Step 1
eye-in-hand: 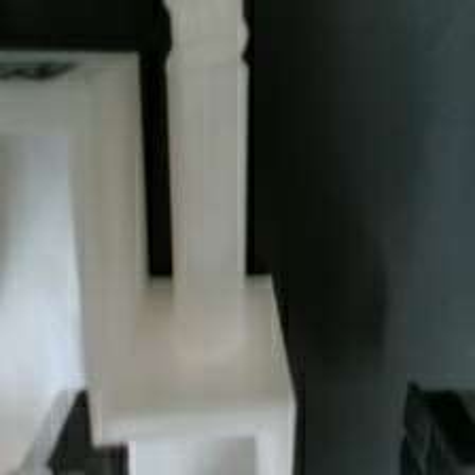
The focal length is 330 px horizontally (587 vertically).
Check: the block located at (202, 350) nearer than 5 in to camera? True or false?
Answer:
True
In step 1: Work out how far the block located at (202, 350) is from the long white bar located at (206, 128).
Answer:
1.0 in
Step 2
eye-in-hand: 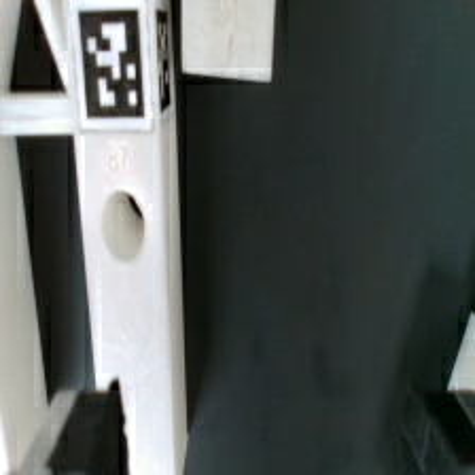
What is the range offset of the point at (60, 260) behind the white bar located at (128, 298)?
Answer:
1.1 in
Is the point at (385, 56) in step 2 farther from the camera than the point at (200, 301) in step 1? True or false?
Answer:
True
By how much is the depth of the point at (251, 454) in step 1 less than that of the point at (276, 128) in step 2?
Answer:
2.3 in
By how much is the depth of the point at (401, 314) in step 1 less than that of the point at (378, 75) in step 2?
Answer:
2.2 in
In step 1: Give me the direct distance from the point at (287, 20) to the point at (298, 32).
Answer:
0.1 in
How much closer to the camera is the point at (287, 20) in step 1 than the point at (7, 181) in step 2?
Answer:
2.7 in
